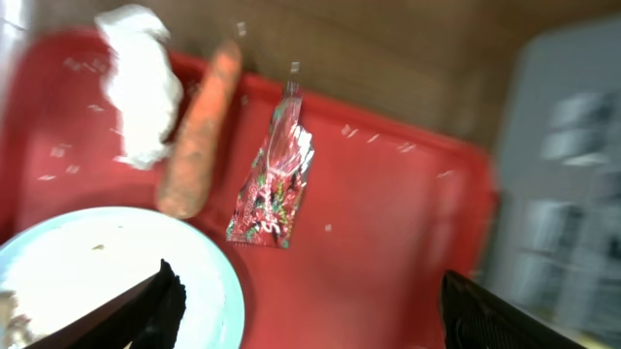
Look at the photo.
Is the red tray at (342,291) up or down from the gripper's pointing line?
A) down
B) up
A

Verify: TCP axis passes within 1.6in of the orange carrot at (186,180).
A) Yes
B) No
B

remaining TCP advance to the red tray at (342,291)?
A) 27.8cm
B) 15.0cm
B

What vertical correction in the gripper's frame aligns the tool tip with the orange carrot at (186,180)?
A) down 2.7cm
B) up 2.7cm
A

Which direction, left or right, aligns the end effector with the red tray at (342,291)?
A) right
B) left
A

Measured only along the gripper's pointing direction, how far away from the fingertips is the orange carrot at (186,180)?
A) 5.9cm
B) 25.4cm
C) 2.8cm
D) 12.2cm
D

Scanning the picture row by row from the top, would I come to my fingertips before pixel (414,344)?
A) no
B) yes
B

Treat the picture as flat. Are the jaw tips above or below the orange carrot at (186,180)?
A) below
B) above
A

